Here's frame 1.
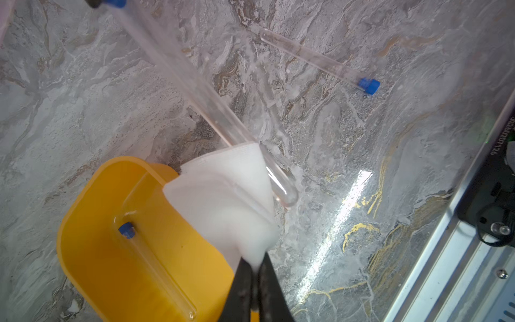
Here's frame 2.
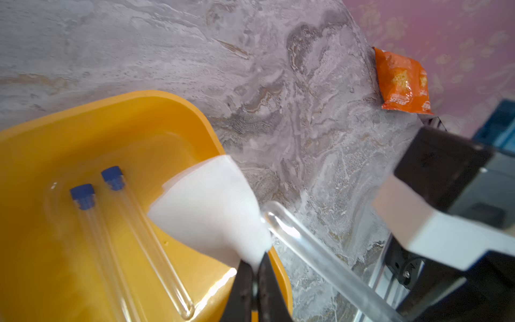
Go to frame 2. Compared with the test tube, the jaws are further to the right in the image.
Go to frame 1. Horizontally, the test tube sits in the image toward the right.
